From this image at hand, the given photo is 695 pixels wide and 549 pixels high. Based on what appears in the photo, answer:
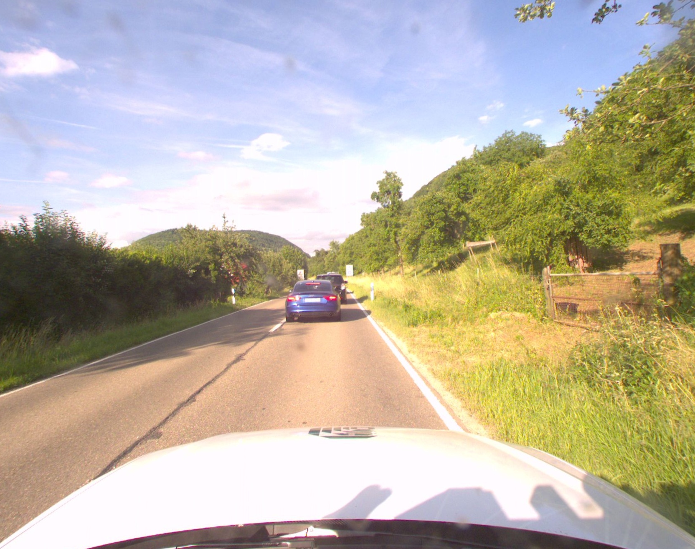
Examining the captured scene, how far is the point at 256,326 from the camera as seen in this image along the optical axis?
12.4 m

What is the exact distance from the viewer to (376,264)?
49.4 meters

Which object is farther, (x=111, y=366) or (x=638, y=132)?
(x=111, y=366)

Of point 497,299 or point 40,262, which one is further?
point 40,262

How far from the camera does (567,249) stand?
17.2 meters

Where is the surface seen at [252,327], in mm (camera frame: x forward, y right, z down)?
(12401, -2935, 1603)

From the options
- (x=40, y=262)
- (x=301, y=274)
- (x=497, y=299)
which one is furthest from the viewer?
(x=301, y=274)

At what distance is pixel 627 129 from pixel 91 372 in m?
8.07

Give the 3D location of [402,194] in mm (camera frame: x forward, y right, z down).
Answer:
(36681, 4927, -7082)

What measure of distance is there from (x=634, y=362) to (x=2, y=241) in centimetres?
1525

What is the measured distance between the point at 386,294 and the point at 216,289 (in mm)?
11506

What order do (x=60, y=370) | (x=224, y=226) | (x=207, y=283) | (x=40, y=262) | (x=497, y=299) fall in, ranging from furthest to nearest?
(x=224, y=226), (x=207, y=283), (x=40, y=262), (x=497, y=299), (x=60, y=370)

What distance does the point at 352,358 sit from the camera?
7401 millimetres

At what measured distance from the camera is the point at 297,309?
12.6m

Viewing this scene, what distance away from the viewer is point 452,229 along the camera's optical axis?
1326 inches

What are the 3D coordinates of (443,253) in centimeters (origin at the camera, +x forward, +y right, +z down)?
(3018, 702, -154)

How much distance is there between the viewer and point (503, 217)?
17060mm

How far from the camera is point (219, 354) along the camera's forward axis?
7.99 meters

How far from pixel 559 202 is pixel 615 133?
12.7m

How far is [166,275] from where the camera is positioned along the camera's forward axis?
21.6 meters

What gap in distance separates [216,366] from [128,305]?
14560 millimetres

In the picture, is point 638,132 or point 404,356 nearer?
point 638,132

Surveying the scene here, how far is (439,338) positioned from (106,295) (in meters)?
14.6
